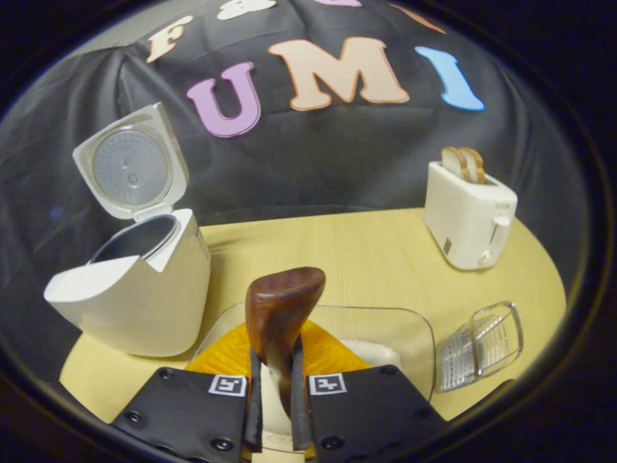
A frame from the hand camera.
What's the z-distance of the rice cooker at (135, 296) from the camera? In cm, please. ~14.6cm.
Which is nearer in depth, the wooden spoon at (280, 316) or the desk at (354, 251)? The wooden spoon.
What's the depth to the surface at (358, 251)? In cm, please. ~42.0cm.
